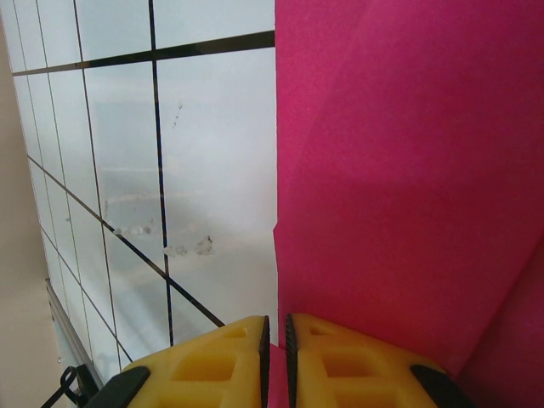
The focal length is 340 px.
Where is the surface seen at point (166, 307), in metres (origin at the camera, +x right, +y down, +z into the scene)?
(-0.054, 0.051, 0.172)

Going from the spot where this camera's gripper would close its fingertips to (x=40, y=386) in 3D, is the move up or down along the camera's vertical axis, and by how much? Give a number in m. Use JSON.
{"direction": "down", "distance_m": 0.284}

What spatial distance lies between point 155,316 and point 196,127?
11.8 cm

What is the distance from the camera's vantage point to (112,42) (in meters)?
0.160

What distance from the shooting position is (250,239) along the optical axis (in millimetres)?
107

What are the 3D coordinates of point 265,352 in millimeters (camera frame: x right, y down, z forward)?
(-1, 34, 78)

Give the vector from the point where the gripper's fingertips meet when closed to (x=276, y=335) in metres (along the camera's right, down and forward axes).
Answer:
(0.000, 0.006, 0.013)

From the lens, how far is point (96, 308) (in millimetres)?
302

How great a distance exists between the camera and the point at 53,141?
30.5 cm

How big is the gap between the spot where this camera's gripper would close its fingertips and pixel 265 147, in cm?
5.1

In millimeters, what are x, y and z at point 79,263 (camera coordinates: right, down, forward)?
(-184, 54, 320)

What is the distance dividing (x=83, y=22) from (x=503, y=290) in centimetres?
22.7

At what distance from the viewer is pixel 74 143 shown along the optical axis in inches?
9.80

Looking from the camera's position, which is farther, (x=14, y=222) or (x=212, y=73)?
(x=14, y=222)

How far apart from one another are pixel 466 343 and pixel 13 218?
59.3cm

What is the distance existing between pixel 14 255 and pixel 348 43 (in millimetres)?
605

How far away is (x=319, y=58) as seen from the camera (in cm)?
7.2

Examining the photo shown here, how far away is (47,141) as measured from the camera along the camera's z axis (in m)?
0.329

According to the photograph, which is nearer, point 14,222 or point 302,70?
point 302,70

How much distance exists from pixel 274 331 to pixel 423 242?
0.062 m

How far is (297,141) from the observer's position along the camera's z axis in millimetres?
81

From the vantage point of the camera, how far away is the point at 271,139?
0.300ft

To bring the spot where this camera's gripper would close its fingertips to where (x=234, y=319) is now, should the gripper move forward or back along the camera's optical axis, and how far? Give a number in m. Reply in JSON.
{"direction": "forward", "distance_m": 0.031}

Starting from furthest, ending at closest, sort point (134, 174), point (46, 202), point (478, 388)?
1. point (46, 202)
2. point (134, 174)
3. point (478, 388)

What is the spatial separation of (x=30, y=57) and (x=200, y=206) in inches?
12.15

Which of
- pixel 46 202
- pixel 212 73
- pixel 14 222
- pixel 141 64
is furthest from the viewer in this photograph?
pixel 14 222

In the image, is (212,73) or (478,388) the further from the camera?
(212,73)
